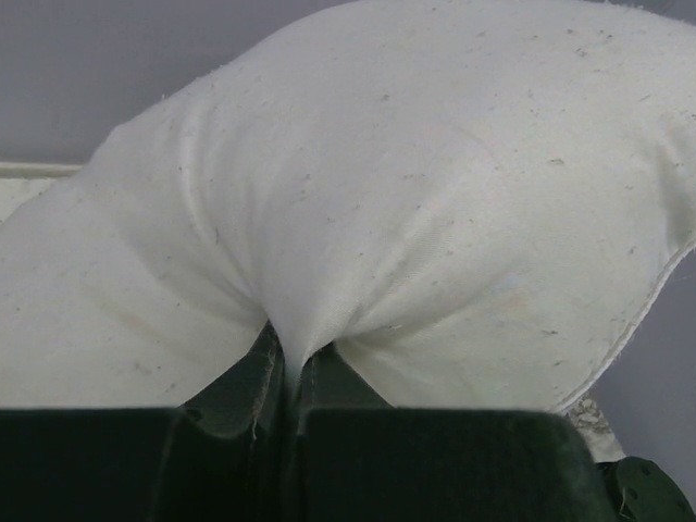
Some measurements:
Prompt: Is the surface at 92,146 further away from the camera than the surface at 544,158?
Response: Yes

Prompt: What depth does the camera see the surface at 579,172 at? Round it.
Response: 13 cm or so.

Prompt: The surface at 644,325 is how far from the camera? Round it.
Response: Close to 67 cm.

Prompt: Camera-to-surface at 543,269 range? Round it.
Response: 13 cm or so.

Prompt: what is distance of the surface at 531,190 to the camera
Round it.
Response: Maybe 13 cm.

Prompt: Please give distance of the surface at 543,269 from the surface at 92,146. Round it.
Response: Best guess: 48 cm.

